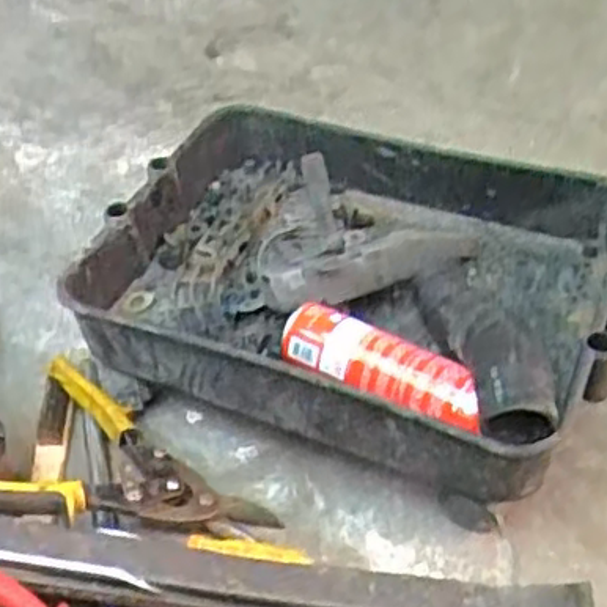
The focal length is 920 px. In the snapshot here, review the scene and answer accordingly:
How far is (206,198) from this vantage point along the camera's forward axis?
0.863 m

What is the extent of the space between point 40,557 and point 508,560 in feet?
1.054

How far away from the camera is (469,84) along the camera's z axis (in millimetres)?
1152

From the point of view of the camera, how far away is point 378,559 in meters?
0.664

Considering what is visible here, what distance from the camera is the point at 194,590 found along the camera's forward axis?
619mm

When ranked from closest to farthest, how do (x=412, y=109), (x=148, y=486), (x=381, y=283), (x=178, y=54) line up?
(x=148, y=486), (x=381, y=283), (x=412, y=109), (x=178, y=54)

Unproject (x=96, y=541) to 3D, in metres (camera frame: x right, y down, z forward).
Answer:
(-0.142, 0.164, 0.633)

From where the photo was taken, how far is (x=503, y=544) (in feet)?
2.172

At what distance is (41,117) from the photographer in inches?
43.84

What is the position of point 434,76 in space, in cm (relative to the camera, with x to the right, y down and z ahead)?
(16.4, -28.5, 115.2)

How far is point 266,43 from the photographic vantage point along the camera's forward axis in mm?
1268

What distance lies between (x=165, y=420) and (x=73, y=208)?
0.308 meters

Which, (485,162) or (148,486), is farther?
(485,162)

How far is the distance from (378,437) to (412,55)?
0.682 meters

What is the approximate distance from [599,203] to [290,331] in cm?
28.7

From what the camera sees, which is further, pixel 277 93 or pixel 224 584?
pixel 277 93

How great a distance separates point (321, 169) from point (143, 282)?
18.8 centimetres

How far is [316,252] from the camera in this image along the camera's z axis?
754 millimetres

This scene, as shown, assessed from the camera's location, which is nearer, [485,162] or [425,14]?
[485,162]

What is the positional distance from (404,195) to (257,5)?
599 millimetres

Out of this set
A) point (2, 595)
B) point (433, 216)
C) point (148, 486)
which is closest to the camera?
point (2, 595)

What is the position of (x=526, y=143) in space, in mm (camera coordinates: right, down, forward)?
(247, -178, 1030)

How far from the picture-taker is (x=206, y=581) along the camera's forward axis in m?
0.620
